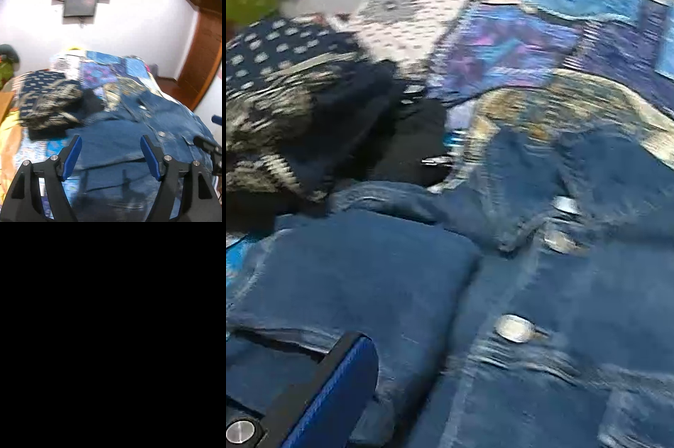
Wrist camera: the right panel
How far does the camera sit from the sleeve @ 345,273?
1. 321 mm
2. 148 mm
1.
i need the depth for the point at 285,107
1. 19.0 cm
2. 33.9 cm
2.
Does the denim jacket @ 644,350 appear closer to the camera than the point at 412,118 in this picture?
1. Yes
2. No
1.
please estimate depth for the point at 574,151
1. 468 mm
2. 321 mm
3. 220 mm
2.
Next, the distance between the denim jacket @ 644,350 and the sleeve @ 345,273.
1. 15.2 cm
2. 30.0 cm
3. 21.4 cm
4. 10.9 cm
3.
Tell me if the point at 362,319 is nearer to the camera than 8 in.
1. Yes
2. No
2.
